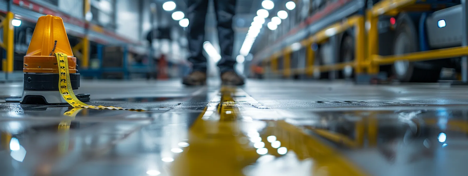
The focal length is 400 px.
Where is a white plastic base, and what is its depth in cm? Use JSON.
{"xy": [47, 95], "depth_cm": 83.6}
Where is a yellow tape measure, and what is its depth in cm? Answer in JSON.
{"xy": [69, 89], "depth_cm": 86.3}
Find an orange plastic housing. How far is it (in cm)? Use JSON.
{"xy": [48, 46], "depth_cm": 81.9}
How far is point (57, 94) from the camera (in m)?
0.84
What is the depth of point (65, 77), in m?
0.84
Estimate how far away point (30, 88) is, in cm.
83.6
